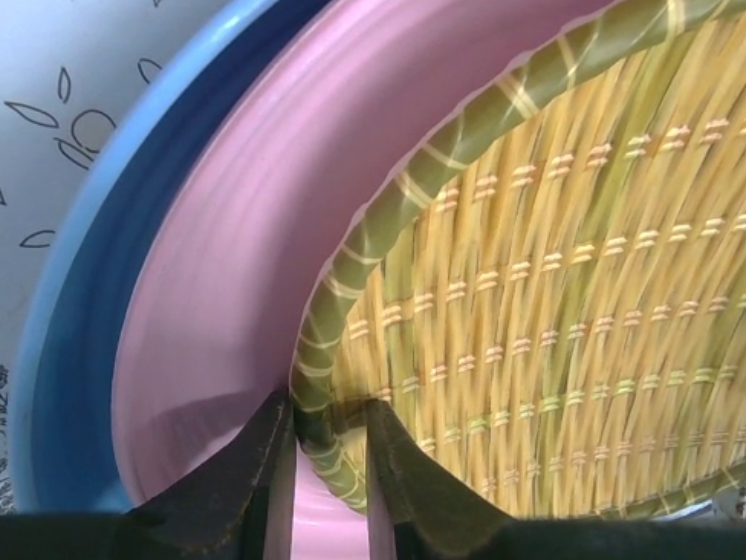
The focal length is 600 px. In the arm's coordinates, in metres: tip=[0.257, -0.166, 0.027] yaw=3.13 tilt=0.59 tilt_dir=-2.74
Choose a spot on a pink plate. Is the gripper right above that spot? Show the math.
Pink plate: at (416, 37)
Spot straight below the gripper: (329, 410)
Error right in the image ≈ 0.012 m
Error up in the image ≈ 0.085 m
Image right, in the arm's axes = (cos(yaw), sin(yaw)) = (cos(3.13), sin(3.13)) = (-1.000, 0.012)
Image up, in the arm's axes = (-sin(yaw), cos(yaw)) = (-0.012, -1.000)
Move = error right * image right + error up * image up = 0.012 * (-1.000, 0.012) + 0.085 * (-0.012, -1.000) = (-0.013, -0.085) m
Target = tip + move = (0.257, -0.166) + (-0.013, -0.085) = (0.244, -0.251) m
Length of the move = sqrt((-0.013)^2 + (-0.085)^2) = 0.086 m
Lined up (within 0.02 m)? 0.086 >= 0.02, so no
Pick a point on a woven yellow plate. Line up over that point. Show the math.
Woven yellow plate: at (583, 294)
Spot straight below the gripper: (329, 410)
Error right in the image ≈ 0.060 m
Error up in the image ≈ 0.026 m
Image right, in the arm's axes = (cos(yaw), sin(yaw)) = (cos(3.13), sin(3.13)) = (-1.000, 0.012)
Image up, in the arm's axes = (-sin(yaw), cos(yaw)) = (-0.012, -1.000)
Move = error right * image right + error up * image up = 0.060 * (-1.000, 0.012) + 0.026 * (-0.012, -1.000) = (-0.060, -0.025) m
Target = tip + move = (0.257, -0.166) + (-0.060, -0.025) = (0.197, -0.191) m
Length of the move = sqrt((-0.060)^2 + (-0.025)^2) = 0.065 m
Lined up before the move (within 0.02 m)? 0.065 >= 0.02, so no
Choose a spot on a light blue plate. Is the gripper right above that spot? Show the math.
Light blue plate: at (60, 430)
Spot straight below the gripper: (329, 410)
Error right in the image ≈ -0.058 m
Error up in the image ≈ 0.016 m (measured parallel to the ground, though from here the point appears below the landing spot)
Image right, in the arm's axes = (cos(yaw), sin(yaw)) = (cos(3.13), sin(3.13)) = (-1.000, 0.012)
Image up, in the arm's axes = (-sin(yaw), cos(yaw)) = (-0.012, -1.000)
Move = error right * image right + error up * image up = -0.058 * (-1.000, 0.012) + 0.016 * (-0.012, -1.000) = (0.058, -0.017) m
Target = tip + move = (0.257, -0.166) + (0.058, -0.017) = (0.315, -0.183) m
Length of the move = sqrt(0.058^2 + (-0.017)^2) = 0.060 m
Lined up (within 0.02 m)? 0.060 >= 0.02, so no
